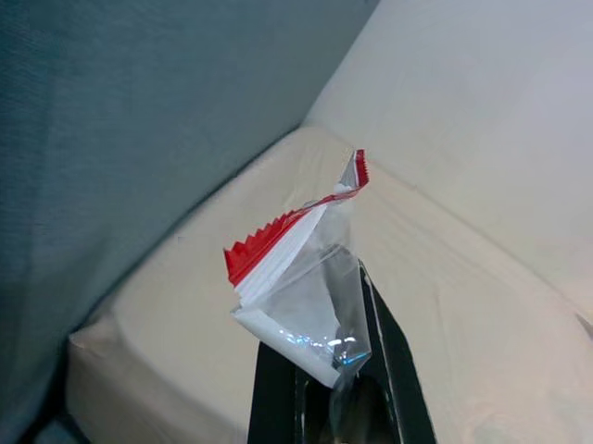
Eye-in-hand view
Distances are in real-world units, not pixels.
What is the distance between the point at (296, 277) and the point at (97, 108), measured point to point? 170 mm
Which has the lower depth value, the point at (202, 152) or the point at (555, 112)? The point at (202, 152)
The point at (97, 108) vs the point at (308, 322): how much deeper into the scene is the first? 120 mm
